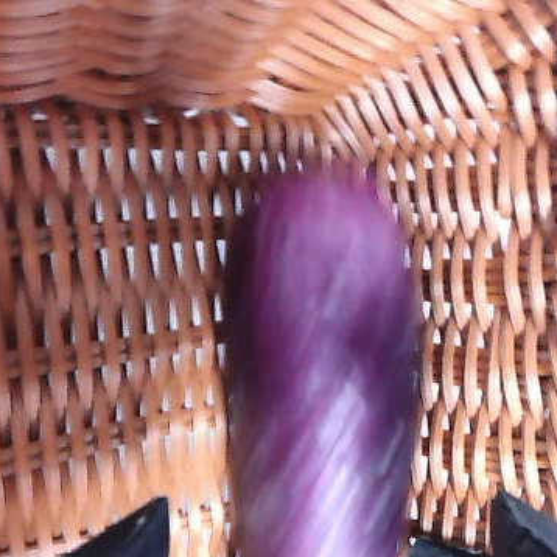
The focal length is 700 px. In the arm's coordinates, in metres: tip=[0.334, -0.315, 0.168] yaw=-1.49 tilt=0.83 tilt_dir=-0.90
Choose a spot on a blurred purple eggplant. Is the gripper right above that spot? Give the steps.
Blurred purple eggplant: pixel (321, 465)
Where the gripper would land: (331, 517)
Error right in the image: about 0.018 m
Error up in the image: about 0.008 m
Image right, in the arm's axes = (cos(yaw), sin(yaw)) = (cos(-1.49), sin(-1.49)) = (0.081, -0.997)
Image up, in the arm's axes = (-sin(yaw), cos(yaw)) = (0.997, 0.081)
Move = error right * image right + error up * image up = 0.018 * (0.081, -0.997) + 0.008 * (0.997, 0.081) = (0.009, -0.017) m
Target = tip + move = (0.334, -0.315) + (0.009, -0.017) = (0.343, -0.332) m
Distance to move = sqrt(0.009^2 + (-0.017)^2) = 0.019 m
Lined up (within 0.02 m)? 0.019 < 0.02, so yes
